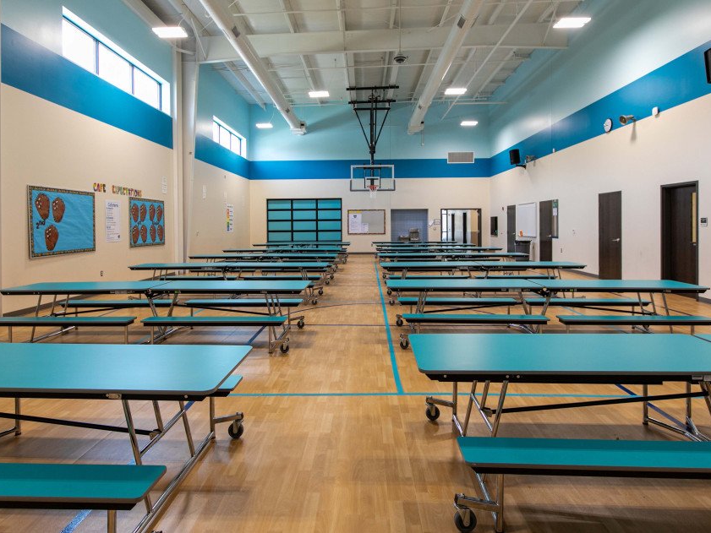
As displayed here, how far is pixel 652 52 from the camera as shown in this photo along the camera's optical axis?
7.76m

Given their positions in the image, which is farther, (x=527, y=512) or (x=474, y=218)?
(x=474, y=218)

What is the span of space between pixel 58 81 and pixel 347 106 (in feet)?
39.0

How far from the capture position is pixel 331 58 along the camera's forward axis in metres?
12.5

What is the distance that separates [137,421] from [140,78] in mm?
8853

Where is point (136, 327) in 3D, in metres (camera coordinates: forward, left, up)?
(5.48, 2.61, -0.73)

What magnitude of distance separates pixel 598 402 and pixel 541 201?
11.4m

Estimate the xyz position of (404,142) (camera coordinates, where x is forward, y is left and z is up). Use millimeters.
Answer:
(17650, -1890, 4779)

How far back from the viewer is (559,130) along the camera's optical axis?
11547mm

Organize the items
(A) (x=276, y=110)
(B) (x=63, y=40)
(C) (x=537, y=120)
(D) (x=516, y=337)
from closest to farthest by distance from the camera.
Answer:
(D) (x=516, y=337) → (B) (x=63, y=40) → (C) (x=537, y=120) → (A) (x=276, y=110)

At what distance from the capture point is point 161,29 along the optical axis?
752 cm

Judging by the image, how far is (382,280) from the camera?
383 inches

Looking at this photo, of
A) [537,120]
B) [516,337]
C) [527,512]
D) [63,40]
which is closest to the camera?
[527,512]

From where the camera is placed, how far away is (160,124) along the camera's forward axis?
399 inches

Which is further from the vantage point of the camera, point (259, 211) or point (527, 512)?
point (259, 211)

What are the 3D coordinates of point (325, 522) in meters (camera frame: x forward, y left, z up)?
(1.78, 0.12, -0.99)

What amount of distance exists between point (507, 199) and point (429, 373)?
1491cm

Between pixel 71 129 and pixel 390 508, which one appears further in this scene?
pixel 71 129

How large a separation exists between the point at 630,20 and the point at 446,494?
31.4ft

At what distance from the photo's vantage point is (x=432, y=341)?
7.26 feet

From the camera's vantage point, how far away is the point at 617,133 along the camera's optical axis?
8.82 m

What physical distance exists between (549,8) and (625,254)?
5.43 metres

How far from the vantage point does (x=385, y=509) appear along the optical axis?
186 centimetres
